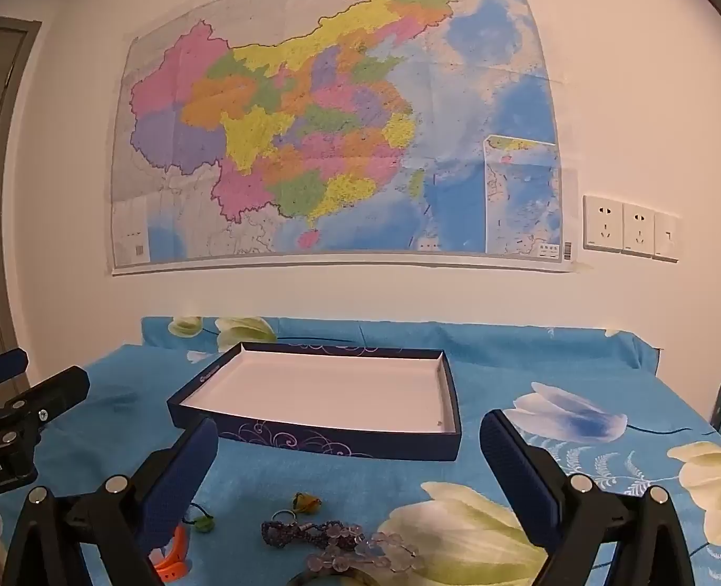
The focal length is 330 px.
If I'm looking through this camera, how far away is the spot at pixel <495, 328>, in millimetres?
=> Looks like 477 millimetres.
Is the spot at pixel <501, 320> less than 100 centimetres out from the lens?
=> Yes.
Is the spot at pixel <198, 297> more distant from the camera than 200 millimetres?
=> Yes.
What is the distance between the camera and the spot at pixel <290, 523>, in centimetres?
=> The spot at pixel <290, 523> sits about 18.2 centimetres away.
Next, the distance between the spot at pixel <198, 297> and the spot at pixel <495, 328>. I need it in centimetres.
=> Roughly 53.1 centimetres in a straight line.
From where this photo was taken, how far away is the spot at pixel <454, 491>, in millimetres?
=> Estimated at 211 millimetres.
